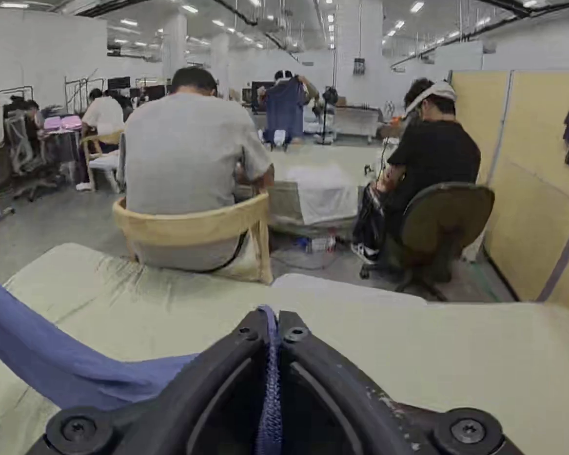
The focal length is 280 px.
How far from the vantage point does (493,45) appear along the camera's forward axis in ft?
18.441

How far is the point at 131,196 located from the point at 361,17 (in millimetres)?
6195

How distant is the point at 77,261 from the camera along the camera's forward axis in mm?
853

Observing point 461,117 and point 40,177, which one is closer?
point 461,117

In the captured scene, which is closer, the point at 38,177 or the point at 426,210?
the point at 426,210

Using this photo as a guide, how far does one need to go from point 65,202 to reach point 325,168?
2807 millimetres

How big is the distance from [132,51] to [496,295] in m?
9.530

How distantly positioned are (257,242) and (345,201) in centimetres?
81.5

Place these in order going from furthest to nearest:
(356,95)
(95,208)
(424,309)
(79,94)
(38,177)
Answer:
(356,95), (79,94), (38,177), (95,208), (424,309)

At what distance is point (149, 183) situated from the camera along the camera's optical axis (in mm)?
740

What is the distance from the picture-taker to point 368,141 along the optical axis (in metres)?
5.494

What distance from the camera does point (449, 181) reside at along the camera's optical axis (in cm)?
93.0

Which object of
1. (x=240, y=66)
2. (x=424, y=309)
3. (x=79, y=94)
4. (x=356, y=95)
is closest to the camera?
(x=424, y=309)

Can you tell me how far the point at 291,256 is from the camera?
1796 mm

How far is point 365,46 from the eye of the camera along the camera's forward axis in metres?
4.901

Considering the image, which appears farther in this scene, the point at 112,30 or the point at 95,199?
the point at 112,30

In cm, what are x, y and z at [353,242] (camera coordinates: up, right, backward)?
(-10.7, 45.8, -181.6)

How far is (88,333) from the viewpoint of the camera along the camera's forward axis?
23.12 inches

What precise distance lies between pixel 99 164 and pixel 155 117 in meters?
0.838

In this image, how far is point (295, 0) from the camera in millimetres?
5603

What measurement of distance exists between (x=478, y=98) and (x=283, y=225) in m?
1.931

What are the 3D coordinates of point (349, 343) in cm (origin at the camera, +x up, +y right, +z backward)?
(-28.7, 15.8, -63.6)

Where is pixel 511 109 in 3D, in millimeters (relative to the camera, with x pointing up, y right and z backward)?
(759, 1585, -1364)
